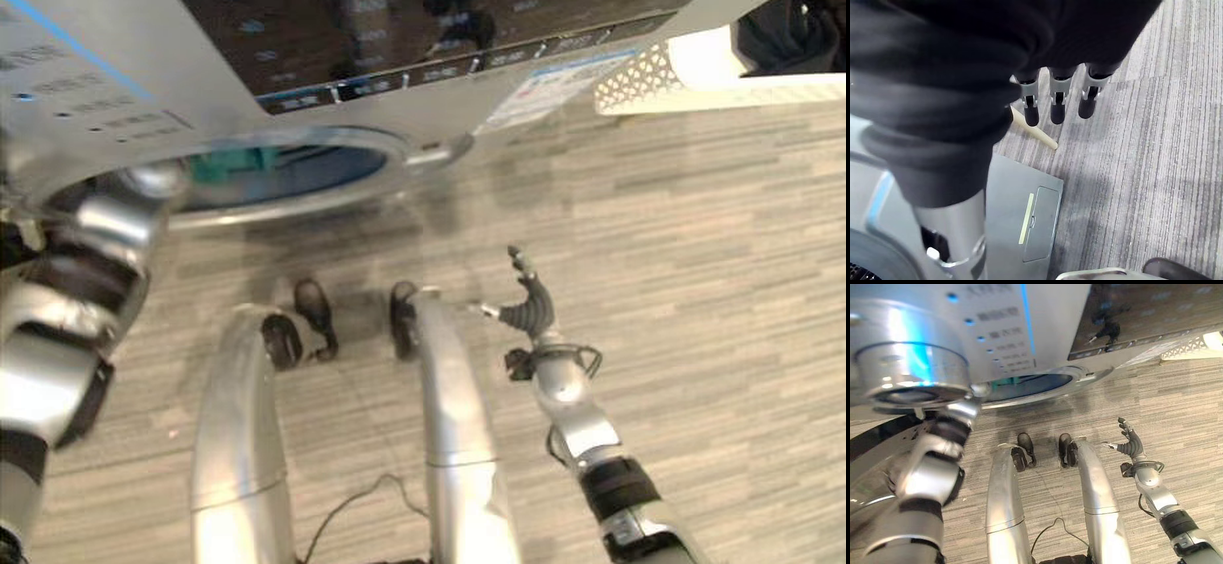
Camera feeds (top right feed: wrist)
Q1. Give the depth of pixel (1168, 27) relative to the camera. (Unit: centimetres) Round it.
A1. 49 cm.

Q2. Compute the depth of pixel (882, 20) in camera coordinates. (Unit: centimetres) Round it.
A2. 4 cm.

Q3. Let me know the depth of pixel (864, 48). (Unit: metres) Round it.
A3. 0.04 m.

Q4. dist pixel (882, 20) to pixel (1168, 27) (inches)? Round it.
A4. 27 in.

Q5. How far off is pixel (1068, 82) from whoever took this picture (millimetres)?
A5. 150 mm.

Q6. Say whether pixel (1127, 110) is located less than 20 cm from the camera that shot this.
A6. No.

